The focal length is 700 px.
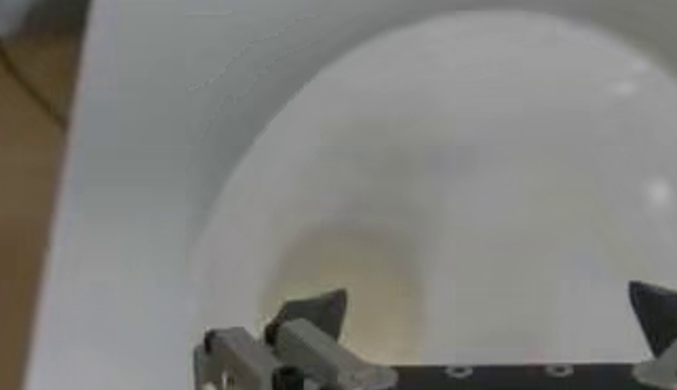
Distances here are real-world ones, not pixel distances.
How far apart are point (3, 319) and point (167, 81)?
2.755ft

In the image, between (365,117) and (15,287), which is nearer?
(365,117)

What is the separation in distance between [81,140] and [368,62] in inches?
5.52

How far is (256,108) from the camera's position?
0.355 metres

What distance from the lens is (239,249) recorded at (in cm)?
35.3

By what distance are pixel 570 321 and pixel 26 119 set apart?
0.889 meters

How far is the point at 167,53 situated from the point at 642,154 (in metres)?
0.251

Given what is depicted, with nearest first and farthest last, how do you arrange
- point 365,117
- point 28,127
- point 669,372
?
point 669,372, point 365,117, point 28,127

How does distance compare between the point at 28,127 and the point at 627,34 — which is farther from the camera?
the point at 28,127

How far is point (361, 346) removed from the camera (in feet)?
1.197

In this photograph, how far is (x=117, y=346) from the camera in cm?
36.1

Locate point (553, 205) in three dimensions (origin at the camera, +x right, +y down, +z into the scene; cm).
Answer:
(11.6, 0.6, 36.3)

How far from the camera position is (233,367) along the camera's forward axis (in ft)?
0.565

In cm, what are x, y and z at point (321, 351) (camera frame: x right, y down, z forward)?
(-0.3, 3.6, 17.0)

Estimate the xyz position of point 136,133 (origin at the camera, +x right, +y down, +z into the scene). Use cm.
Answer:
(-9.5, -3.0, 35.3)

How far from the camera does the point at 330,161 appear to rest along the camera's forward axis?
0.351 meters

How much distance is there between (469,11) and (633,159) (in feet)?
0.396

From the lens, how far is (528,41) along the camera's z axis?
34.6 centimetres

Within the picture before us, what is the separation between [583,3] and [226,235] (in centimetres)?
22.2

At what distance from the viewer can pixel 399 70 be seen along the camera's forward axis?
1.136 feet

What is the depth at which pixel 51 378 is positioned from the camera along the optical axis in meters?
0.362

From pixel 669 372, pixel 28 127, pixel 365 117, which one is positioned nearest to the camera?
pixel 669 372
